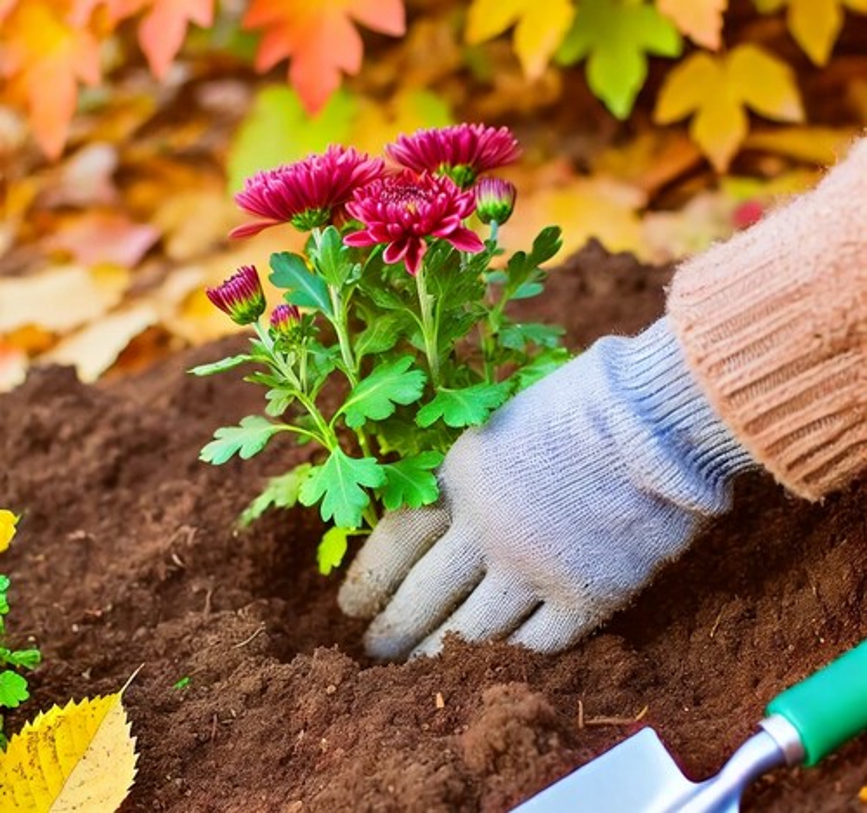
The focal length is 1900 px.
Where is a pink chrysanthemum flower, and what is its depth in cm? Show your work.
Pixel: (306, 189)
Edge pixels: (229, 234), (382, 160)
Apparent span = sqrt((382 - 229)^2 + (234 - 160)^2) = 170 px
Real span: about 7.0 cm
Depth = focal length * real span / apparent span = 1900 * 7.0 / 170 = 78.2 cm
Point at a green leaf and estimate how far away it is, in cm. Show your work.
Pixel: (285, 130)
Edge pixels: (228, 160), (354, 101)
Apparent span = sqrt((354 - 228)^2 + (160 - 101)^2) = 139 px
Real span: about 9.4 cm
Depth = focal length * real span / apparent span = 1900 * 9.4 / 139 = 128.5 cm
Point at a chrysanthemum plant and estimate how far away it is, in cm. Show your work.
Pixel: (384, 319)
Edge pixels: (321, 569), (460, 125)
Apparent span = sqrt((460 - 321)^2 + (569 - 125)^2) = 465 px
Real span: about 19.7 cm
Depth = focal length * real span / apparent span = 1900 * 19.7 / 465 = 80.5 cm
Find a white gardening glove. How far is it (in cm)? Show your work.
Pixel: (554, 507)
Edge pixels: (366, 638), (703, 399)
Apparent span = sqrt((703 - 366)^2 + (638 - 399)^2) = 413 px
Real span: about 17.5 cm
Depth = focal length * real span / apparent span = 1900 * 17.5 / 413 = 80.5 cm
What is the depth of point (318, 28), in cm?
113.2
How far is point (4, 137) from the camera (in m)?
1.527
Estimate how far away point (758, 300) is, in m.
0.750
